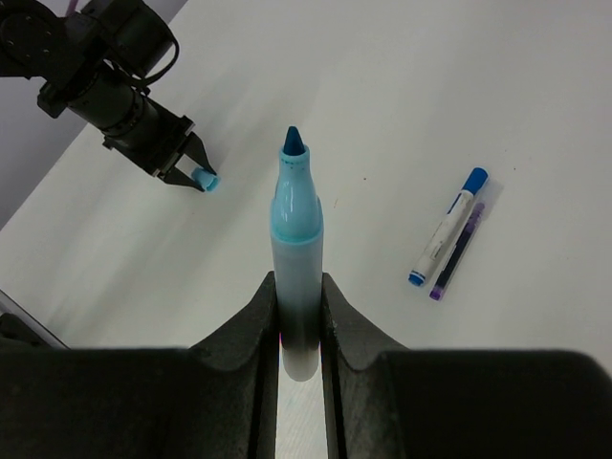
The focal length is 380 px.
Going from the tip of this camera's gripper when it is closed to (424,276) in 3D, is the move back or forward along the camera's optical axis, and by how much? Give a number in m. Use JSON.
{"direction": "forward", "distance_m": 0.213}

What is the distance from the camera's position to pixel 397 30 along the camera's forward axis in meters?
0.54

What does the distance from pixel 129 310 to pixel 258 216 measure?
0.20 meters

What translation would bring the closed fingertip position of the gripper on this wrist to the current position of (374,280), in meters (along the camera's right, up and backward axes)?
(0.074, -0.031, -0.237)

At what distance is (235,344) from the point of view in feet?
0.27

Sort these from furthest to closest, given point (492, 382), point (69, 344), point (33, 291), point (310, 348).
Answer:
point (33, 291), point (69, 344), point (310, 348), point (492, 382)

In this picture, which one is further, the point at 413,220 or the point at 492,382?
the point at 413,220

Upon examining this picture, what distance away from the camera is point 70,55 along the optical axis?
1.014 feet

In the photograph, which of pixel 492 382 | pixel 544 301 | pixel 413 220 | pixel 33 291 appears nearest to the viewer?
pixel 492 382

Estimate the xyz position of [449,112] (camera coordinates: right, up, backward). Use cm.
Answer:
(17.6, 14.2, -44.8)

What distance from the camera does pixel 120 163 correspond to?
1.958 ft

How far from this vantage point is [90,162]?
623 millimetres

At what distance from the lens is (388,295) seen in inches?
14.76

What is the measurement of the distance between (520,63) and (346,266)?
32.8 cm

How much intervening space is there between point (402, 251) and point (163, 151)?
11.35 inches

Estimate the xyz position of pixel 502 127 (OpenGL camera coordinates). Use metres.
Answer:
(0.224, 0.116, -0.418)

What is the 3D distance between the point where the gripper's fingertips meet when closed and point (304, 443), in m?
0.26

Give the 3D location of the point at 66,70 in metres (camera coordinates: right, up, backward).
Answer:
(-0.201, 0.135, -0.312)

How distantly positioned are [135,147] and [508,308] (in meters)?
0.42

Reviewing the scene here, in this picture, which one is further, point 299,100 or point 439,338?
point 299,100

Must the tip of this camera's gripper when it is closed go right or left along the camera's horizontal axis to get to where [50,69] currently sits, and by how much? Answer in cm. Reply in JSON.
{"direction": "left", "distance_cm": 20.6}

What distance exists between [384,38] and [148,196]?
1.353 feet

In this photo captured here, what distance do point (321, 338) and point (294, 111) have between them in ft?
1.50

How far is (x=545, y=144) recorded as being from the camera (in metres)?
0.39

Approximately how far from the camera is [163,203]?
1.729 ft

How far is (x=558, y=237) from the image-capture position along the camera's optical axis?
0.35 metres

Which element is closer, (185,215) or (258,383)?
(258,383)
